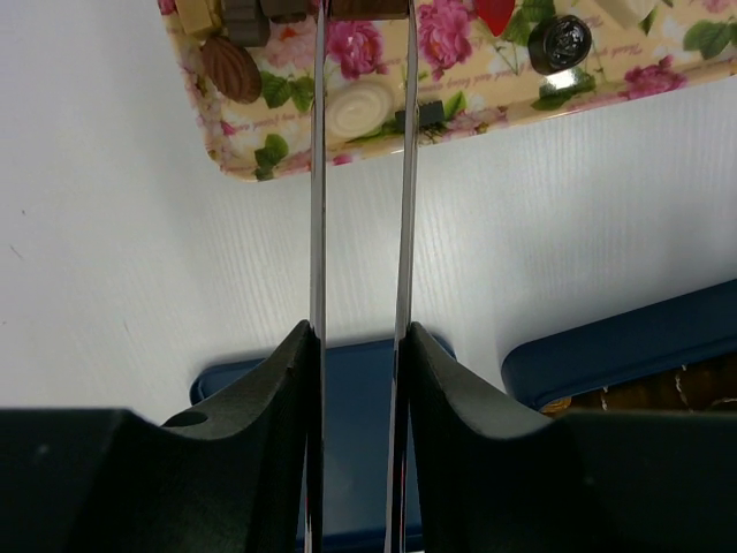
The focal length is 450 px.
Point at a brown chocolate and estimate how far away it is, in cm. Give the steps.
Position in the image: (234, 74)
Endpoints: (213, 81), (249, 56)
Size in the image = √((249 - 213)² + (81 - 56)²) = 44 px
True size ≈ 2.2 cm
Distance from the camera = focal length · true size / size in the image = 450 · 2.2 / 44 = 22.5 cm
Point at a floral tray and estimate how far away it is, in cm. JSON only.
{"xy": [485, 81], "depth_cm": 24.0}
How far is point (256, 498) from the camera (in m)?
0.06
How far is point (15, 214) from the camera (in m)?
0.28
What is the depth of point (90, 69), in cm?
24.7
